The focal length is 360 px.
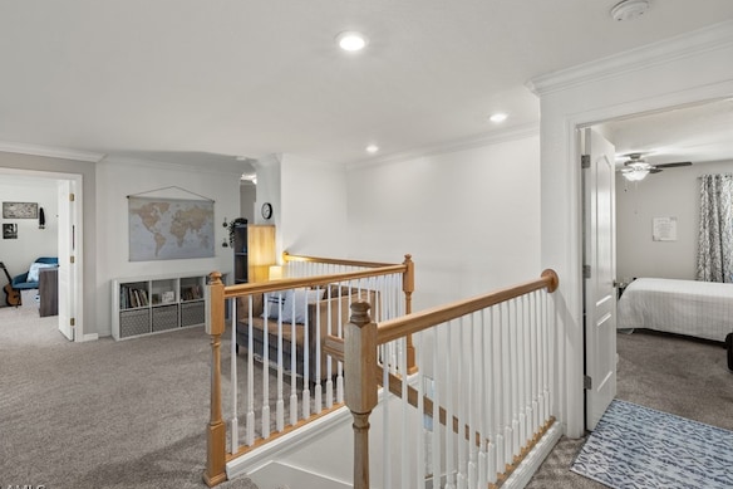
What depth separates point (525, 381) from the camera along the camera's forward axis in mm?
2073

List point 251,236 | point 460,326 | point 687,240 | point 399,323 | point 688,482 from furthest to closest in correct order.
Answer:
1. point 687,240
2. point 251,236
3. point 688,482
4. point 460,326
5. point 399,323

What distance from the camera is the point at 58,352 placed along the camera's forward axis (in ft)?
13.3

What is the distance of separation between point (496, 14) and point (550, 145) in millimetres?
1053

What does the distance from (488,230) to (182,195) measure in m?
4.40

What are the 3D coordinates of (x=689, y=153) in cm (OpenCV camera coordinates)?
(433, -122, 493)

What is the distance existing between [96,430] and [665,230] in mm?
7693

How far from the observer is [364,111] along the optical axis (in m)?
3.12

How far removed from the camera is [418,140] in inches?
161

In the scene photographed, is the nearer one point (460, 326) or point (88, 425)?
point (460, 326)

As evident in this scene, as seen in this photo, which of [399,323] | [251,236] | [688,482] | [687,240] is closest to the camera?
[399,323]

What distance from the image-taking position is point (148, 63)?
2.16m

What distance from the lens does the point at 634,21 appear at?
1809 mm

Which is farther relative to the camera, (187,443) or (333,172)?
(333,172)

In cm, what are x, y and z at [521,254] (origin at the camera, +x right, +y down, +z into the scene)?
(157, 10, 371)

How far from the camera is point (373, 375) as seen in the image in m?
1.15

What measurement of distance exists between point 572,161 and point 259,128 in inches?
109

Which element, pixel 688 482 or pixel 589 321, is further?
pixel 589 321

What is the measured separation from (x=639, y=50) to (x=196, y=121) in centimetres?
335

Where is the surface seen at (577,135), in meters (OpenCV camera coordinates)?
(1.39, -0.72, 2.40)

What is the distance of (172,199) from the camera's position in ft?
17.5

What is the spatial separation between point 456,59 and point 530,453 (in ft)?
7.60

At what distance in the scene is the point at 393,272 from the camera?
126 inches
